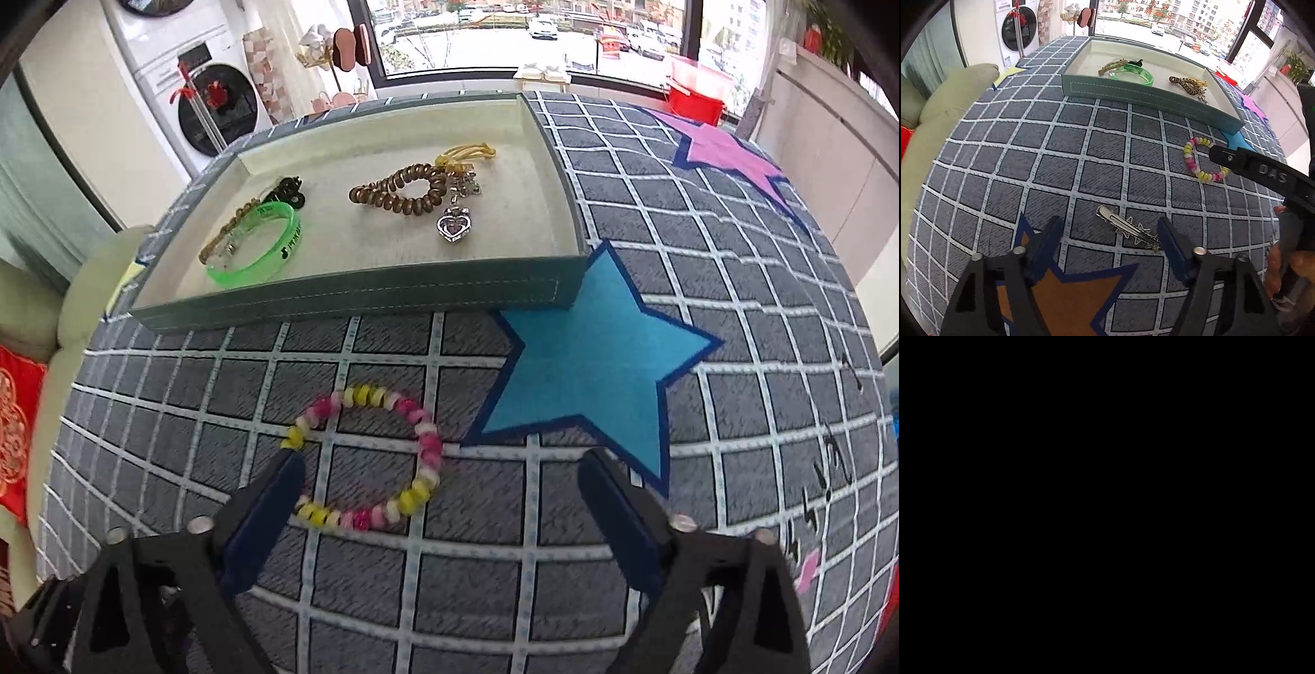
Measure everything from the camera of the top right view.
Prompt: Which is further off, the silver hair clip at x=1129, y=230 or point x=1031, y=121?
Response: point x=1031, y=121

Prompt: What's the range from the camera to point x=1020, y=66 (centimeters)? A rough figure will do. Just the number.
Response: 23

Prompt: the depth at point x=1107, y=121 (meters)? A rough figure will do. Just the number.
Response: 0.18

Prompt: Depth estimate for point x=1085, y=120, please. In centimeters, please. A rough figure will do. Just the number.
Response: 17

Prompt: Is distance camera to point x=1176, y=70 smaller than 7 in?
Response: nope

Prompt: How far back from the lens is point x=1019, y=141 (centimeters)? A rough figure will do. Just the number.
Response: 15

